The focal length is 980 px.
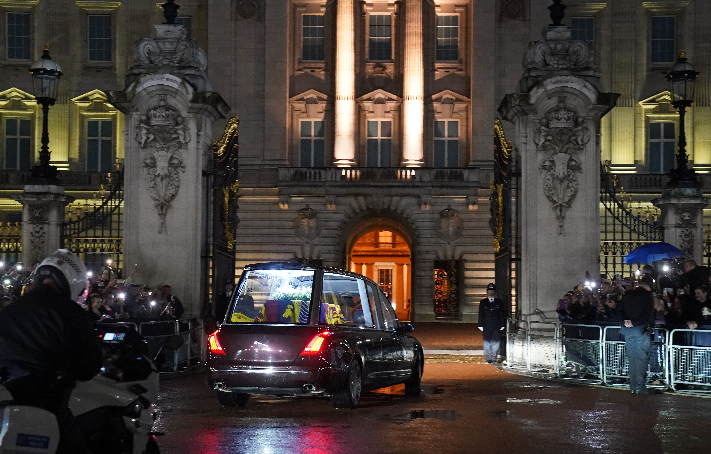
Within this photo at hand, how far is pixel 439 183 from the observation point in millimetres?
43156

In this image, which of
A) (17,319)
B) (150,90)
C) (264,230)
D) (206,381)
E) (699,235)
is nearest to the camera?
(17,319)

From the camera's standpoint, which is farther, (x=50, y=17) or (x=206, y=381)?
(x=50, y=17)

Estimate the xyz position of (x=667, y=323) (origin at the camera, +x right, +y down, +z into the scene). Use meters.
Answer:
(4.95, 1.53, 15.60)

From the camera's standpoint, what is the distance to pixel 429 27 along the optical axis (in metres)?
46.3

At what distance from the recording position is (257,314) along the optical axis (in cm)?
1202

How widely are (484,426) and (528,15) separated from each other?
37.7 m

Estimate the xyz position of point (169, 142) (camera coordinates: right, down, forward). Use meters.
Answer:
(-3.32, -1.51, 17.59)

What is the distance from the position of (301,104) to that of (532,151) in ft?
95.7

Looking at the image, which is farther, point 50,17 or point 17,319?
point 50,17

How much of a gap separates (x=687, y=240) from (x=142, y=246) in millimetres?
11560

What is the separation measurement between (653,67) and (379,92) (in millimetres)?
12948

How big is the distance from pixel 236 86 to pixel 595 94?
97.4ft

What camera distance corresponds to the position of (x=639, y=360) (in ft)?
45.9

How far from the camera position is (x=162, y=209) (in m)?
17.6

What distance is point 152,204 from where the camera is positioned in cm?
1761

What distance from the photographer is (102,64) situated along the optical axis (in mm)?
47062

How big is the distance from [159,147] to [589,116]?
771 cm

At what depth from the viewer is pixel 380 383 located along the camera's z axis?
12977 millimetres

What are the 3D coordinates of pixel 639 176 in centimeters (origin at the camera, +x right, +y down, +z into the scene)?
(1282, -226, 4447)

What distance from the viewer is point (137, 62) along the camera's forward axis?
17688mm

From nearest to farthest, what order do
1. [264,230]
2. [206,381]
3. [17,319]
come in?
1. [17,319]
2. [206,381]
3. [264,230]

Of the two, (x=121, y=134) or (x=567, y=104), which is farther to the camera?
(x=121, y=134)
